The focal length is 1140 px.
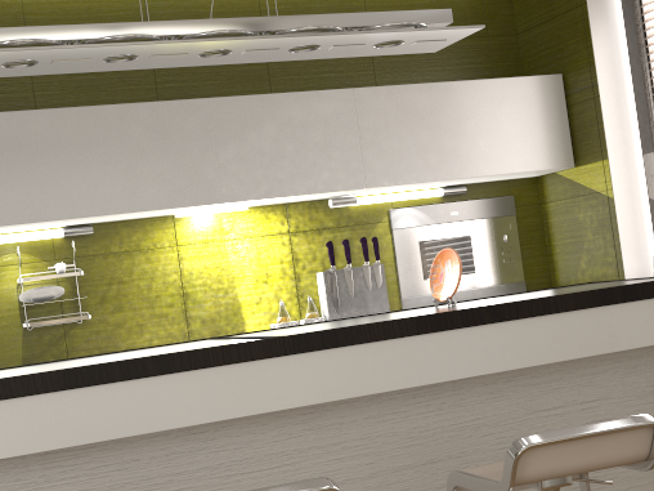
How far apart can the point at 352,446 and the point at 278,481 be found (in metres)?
0.25

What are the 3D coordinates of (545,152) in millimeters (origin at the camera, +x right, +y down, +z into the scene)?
(984, -418, 5216)

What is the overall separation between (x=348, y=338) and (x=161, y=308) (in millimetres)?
1827

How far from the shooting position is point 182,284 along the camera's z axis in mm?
4853

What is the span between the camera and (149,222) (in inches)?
190

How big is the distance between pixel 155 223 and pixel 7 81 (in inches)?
33.0

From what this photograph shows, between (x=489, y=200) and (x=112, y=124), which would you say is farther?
(x=489, y=200)

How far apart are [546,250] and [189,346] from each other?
2684 millimetres

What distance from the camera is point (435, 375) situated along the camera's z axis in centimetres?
324

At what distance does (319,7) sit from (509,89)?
3.05 feet

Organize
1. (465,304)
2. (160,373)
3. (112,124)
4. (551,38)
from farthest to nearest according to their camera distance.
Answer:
(551,38)
(112,124)
(465,304)
(160,373)

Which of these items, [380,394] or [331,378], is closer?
[331,378]

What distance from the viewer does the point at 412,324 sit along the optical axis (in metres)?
3.22

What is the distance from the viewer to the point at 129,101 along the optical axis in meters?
4.82

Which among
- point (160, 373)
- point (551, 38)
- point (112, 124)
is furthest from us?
point (551, 38)

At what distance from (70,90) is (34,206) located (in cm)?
66

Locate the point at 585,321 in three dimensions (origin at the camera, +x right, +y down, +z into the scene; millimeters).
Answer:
(772, 228, 3454)

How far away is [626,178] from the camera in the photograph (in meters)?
5.10

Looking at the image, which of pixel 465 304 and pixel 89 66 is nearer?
pixel 89 66

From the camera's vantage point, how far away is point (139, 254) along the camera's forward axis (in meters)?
4.79

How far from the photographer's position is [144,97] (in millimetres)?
4851

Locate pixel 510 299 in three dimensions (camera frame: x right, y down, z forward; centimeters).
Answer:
(59, 17, 368)

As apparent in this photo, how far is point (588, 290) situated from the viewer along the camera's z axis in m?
3.46
